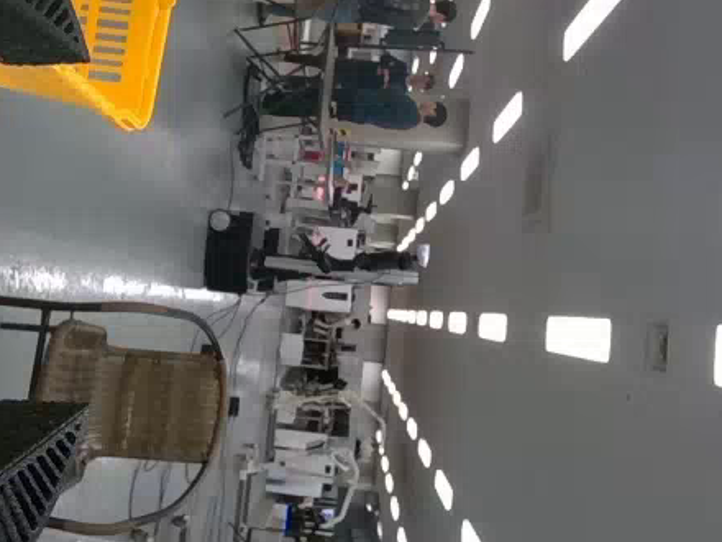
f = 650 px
[request] What distance is pixel (622, 281) from the camera at in feet?
[reply] 13.1 feet
[request] How far into the scene is pixel (396, 478), counting from the camera in feet?
[reply] 27.8 feet
[request] Please give distance of pixel (704, 388) from pixel (714, 519). (Unit: feet)
[reply] 1.8 feet
[request] In three-dimensional space, how far apart are pixel (630, 432) and pixel (691, 268) in feet?
[reply] 3.5 feet
[request] how far is pixel (396, 478) from pixel (622, 281) in real life
(Unit: feet)
[reply] 17.4 feet
[request] Tell me the distance from the viewpoint to pixel (251, 158). (Unit: feet)
[reply] 18.9 feet
[request] Camera-to-pixel (704, 388) range in feet?
[reply] 10.2 feet
[request] Looking at this photo, what's the depth of pixel (630, 432) in feet?
[reply] 12.4 feet
